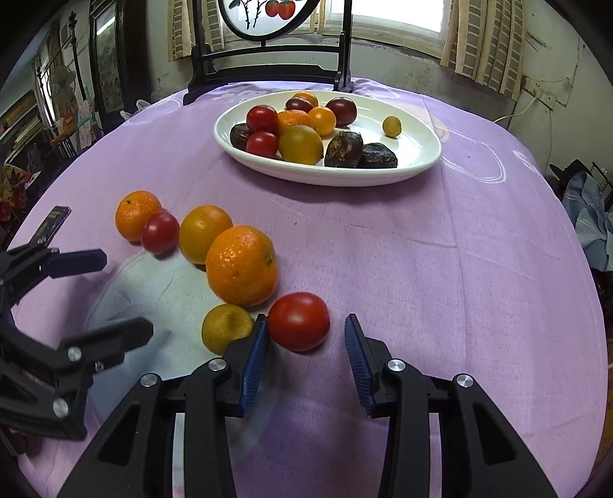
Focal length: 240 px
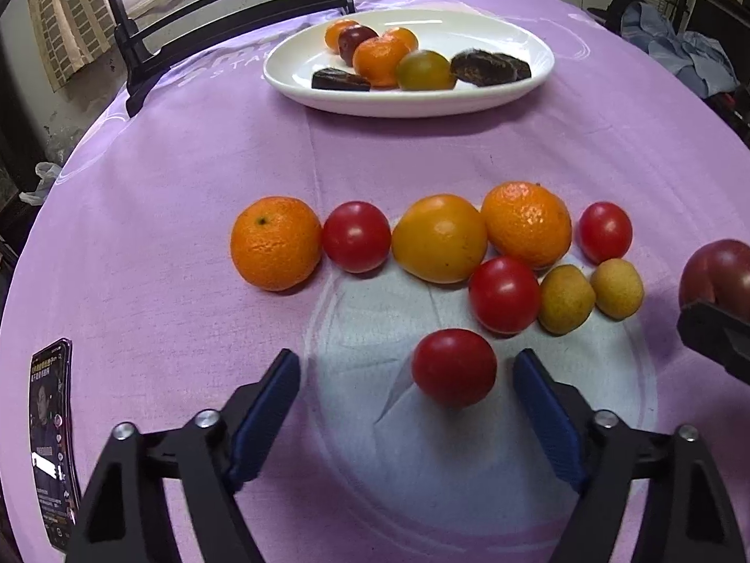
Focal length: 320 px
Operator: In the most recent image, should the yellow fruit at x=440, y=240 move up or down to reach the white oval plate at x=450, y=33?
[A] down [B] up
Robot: [B]
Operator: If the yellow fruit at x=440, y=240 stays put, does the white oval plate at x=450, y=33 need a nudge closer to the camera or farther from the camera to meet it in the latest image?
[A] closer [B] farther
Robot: [A]
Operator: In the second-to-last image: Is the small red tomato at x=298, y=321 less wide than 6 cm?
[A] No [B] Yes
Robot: [B]
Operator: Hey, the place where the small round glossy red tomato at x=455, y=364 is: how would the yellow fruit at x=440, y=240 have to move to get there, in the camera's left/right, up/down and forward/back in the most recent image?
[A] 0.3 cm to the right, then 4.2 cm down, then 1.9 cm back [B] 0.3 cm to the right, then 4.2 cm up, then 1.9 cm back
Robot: [A]
